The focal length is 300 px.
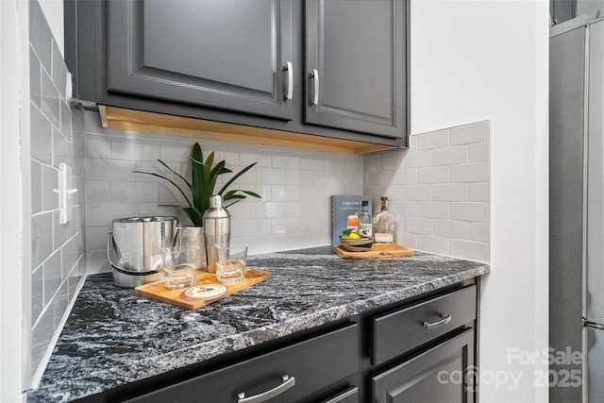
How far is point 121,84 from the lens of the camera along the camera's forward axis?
2.69 ft

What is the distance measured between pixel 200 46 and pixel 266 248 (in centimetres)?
88

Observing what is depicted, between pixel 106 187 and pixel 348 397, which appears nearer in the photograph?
pixel 348 397

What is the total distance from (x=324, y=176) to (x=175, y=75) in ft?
3.03

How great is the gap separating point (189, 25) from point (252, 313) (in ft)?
2.78

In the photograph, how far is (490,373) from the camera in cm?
117

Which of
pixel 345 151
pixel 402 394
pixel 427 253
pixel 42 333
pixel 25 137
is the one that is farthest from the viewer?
pixel 345 151

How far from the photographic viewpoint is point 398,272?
1.09 meters

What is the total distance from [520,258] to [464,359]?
43 centimetres

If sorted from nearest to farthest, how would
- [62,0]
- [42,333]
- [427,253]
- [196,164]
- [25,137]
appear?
1. [25,137]
2. [42,333]
3. [62,0]
4. [196,164]
5. [427,253]

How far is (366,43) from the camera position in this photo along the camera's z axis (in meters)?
1.30

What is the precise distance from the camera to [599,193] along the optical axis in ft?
3.31

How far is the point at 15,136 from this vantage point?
1.32 feet

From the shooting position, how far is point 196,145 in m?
1.18

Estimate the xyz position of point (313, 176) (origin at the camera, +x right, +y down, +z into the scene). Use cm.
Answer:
(6, -13, 160)

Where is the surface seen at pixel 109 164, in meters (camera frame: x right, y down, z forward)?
(-0.69, -0.13, 1.08)

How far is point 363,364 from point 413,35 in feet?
4.71

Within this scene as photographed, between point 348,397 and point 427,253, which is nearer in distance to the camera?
point 348,397

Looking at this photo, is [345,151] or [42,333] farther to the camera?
[345,151]

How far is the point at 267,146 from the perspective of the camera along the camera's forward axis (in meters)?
1.44

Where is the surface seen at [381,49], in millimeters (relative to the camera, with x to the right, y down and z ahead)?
(356, -678, 1353)

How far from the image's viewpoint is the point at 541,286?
1.08 m

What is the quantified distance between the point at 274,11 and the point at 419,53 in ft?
2.45
